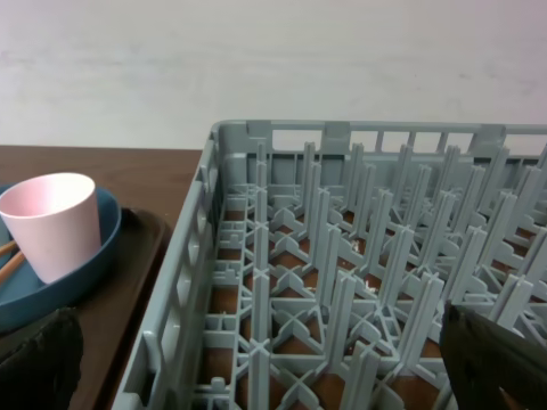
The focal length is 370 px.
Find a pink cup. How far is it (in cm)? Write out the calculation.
Pixel: (65, 243)
Edge pixels: (18, 243), (95, 197)
Apparent size = sqrt((95 - 18)**2 + (243 - 197)**2) = 90 px
Real size ~ 6.9 cm
Depth = focal length * real size / apparent size = 370 * 6.9 / 90 = 28.4 cm
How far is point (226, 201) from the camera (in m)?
0.44
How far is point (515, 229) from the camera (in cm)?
39.9
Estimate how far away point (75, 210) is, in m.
0.29
